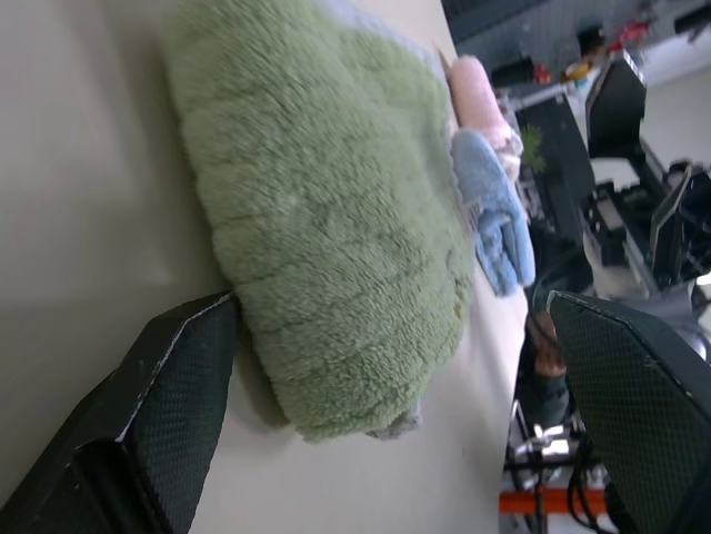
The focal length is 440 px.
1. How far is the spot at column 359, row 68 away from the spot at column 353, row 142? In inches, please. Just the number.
1.7
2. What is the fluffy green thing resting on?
a pale tabletop
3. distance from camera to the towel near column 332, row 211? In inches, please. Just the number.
3.6
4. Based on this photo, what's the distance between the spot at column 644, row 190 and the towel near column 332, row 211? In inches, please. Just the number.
8.4
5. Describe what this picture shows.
A gripper's dark fingers are near a folded green towel on a pale table, with blue and pink cloth items beyond it and a cluttered, blurry room with equipment in the background.
